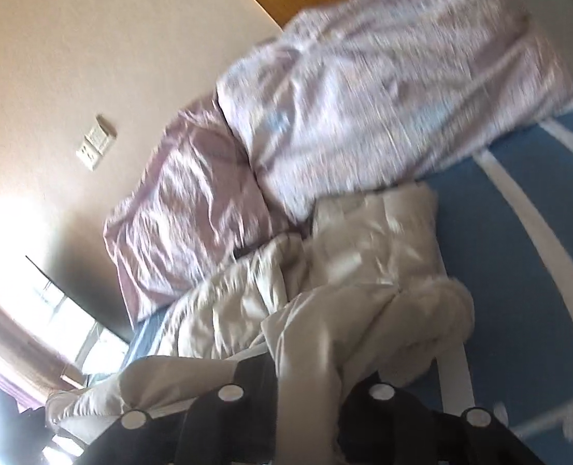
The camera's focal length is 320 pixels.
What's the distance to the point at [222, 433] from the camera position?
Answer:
0.063 metres
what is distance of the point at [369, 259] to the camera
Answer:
0.333 metres
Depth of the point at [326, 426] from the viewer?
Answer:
0.070 metres
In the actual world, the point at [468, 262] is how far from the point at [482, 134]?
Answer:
0.222 metres
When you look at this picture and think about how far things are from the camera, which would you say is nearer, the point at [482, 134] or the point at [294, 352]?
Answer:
The point at [294, 352]
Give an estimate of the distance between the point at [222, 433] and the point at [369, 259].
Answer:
0.291 metres
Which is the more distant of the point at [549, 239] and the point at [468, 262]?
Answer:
The point at [468, 262]
